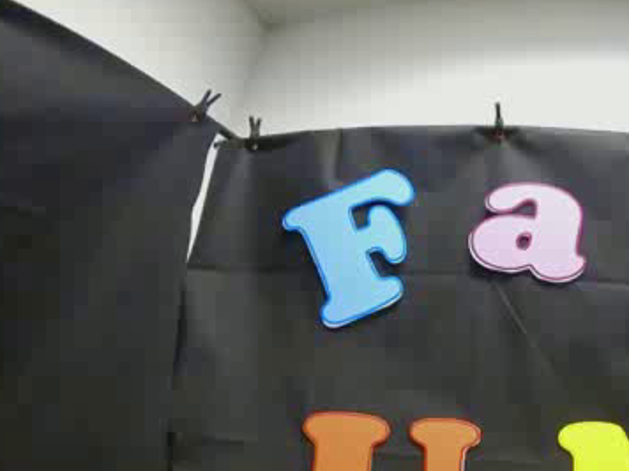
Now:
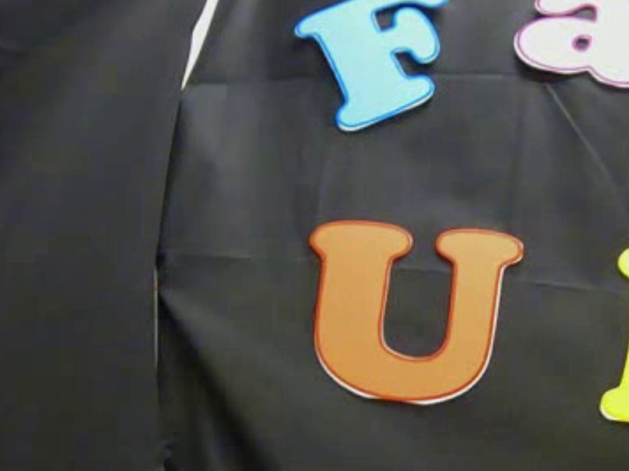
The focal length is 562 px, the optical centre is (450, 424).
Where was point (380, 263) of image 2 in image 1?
[363, 448]
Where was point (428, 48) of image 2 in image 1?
[397, 248]
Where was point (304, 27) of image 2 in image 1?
[290, 220]
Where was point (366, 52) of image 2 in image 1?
[345, 250]
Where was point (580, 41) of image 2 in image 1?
[522, 239]
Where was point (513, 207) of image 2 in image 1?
[470, 396]
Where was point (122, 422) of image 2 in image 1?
out of view
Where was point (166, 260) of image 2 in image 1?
[176, 438]
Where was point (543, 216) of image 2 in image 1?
[495, 402]
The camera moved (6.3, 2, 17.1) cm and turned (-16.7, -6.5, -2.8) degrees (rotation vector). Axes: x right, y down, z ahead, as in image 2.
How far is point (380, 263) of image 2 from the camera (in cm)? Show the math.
Match in image 1: (363, 448)
Lens distortion: too large to triangulate
Depth by eye ≈ 77.9 cm
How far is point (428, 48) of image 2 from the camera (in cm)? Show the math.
Match in image 1: (397, 248)
Lens distortion: too large to triangulate
Depth by eye ≈ 71.8 cm
